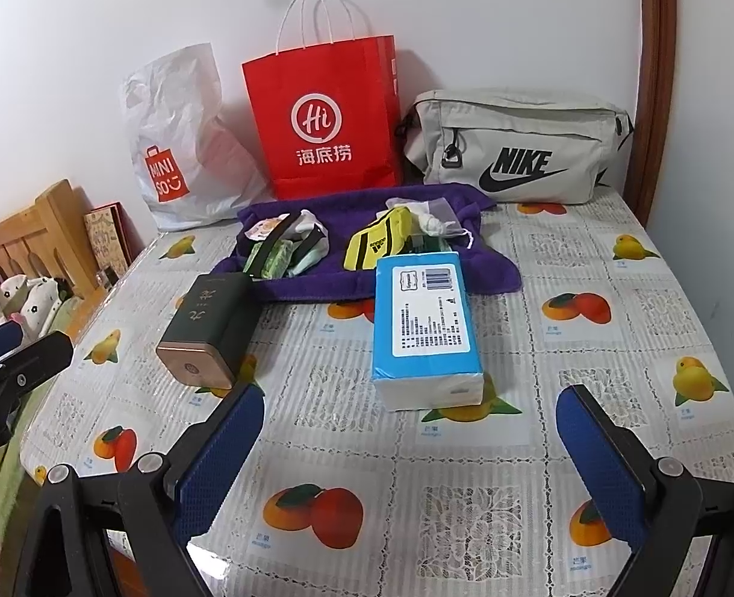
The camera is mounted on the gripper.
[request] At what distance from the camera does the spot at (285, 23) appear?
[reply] 53.0 cm
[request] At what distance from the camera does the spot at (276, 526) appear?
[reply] 25.5 cm
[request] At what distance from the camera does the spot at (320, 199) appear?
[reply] 57.8 cm
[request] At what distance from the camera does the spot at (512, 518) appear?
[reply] 23.2 cm
